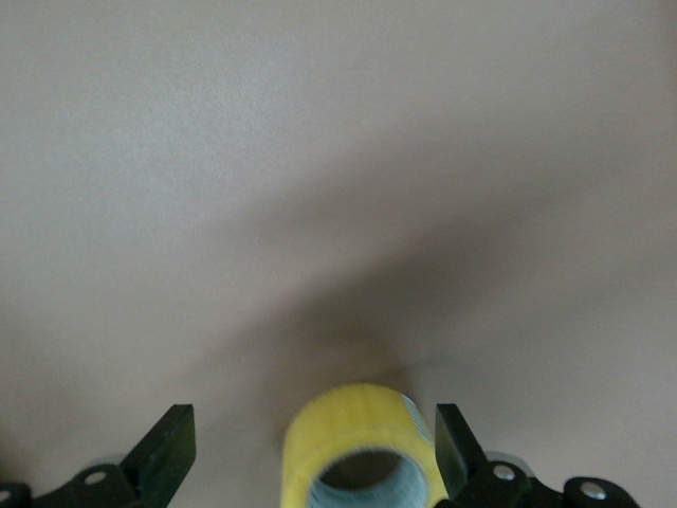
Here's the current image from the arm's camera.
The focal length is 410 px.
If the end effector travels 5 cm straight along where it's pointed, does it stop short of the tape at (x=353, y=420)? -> Yes
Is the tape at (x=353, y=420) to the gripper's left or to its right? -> right
